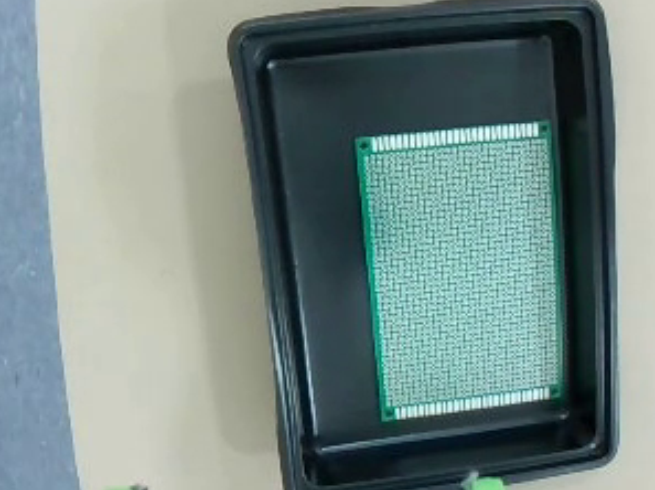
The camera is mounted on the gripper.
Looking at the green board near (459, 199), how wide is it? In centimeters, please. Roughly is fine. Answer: About 8 centimeters, judging by the image.
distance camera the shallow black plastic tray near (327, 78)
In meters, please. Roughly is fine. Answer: I'd say 0.30 meters.
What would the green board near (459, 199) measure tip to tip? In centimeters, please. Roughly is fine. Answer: It's 12 centimeters long.
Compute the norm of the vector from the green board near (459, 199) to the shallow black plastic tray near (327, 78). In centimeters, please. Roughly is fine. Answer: Somewhere around 7 centimeters.
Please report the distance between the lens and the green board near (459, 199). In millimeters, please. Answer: I'd say 311 millimeters.
